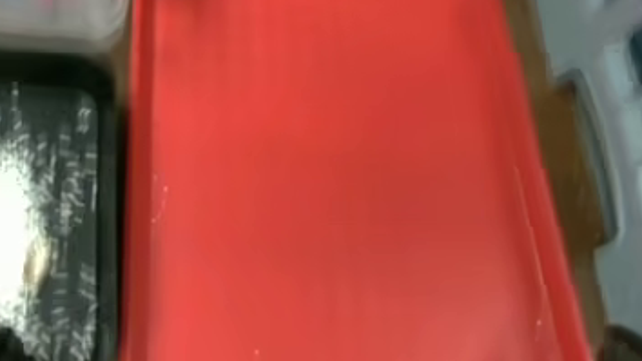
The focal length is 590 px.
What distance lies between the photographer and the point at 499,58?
0.479 meters

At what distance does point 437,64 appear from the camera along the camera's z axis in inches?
18.11

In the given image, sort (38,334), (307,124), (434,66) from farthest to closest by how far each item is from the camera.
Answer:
(434,66), (307,124), (38,334)

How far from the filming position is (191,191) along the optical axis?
1.180ft

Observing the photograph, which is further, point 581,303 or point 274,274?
point 581,303

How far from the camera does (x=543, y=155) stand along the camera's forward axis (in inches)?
18.31

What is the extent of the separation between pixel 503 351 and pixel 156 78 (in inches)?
11.30

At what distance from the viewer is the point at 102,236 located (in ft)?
1.086

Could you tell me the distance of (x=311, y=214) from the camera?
1.248 feet

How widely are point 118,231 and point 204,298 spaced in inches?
2.45

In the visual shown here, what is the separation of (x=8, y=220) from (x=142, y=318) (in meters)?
0.090

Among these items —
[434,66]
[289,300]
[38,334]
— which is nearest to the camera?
[38,334]

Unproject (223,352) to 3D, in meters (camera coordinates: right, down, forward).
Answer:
(-0.054, 0.096, 0.334)

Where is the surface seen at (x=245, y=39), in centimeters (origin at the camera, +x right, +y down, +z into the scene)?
(-5.3, -10.0, 40.9)

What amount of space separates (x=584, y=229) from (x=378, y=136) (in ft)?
0.583

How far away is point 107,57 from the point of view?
37.3cm

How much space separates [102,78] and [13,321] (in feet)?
0.471

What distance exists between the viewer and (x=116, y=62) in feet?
1.224

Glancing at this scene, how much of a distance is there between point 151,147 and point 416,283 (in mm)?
190

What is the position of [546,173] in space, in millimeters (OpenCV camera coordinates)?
(169, -6, 443)

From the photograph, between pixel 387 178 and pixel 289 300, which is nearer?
pixel 289 300

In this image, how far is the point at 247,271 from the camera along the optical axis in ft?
1.164
